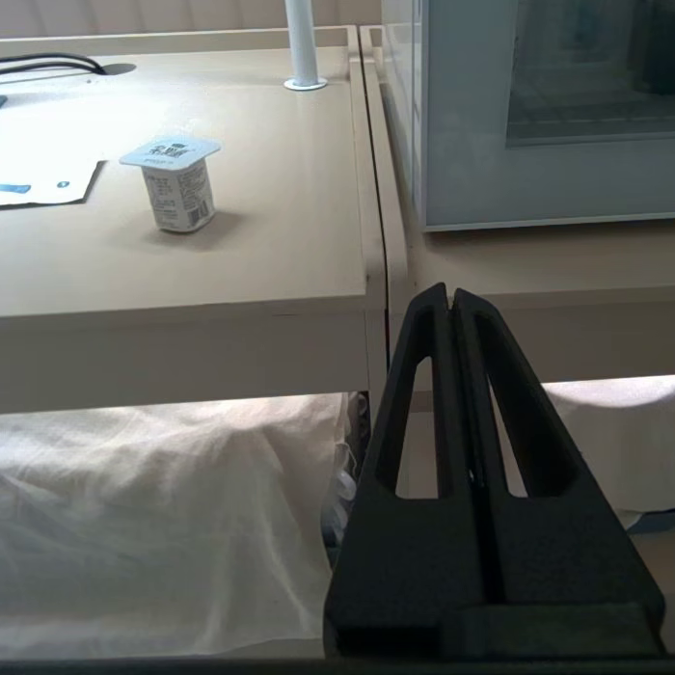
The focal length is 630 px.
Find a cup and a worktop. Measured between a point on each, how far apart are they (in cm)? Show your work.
Cup: at (175, 183), depth ≈ 49.7 cm
Worktop: at (67, 261), depth ≈ 50.0 cm
Difference across the image ≈ 10.6 cm
Depth difference = 50.0 − 49.7 = 0.3 cm
Straight-line distance = √(difference across the image² + depth difference²) = √(10.6² + 0.3²) = 10.6 cm
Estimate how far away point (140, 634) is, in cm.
77.3
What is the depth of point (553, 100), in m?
0.451
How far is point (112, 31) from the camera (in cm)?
97.1
